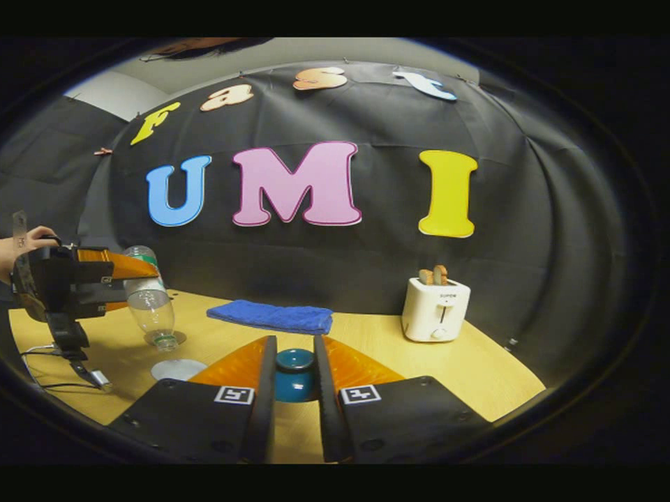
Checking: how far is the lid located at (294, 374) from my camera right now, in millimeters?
Approximately 103 mm.
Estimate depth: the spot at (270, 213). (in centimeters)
Maybe 59.3 cm.
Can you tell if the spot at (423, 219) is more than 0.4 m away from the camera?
Yes
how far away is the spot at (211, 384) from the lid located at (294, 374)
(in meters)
It comes to 0.052 m.
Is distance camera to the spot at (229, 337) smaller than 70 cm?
Yes
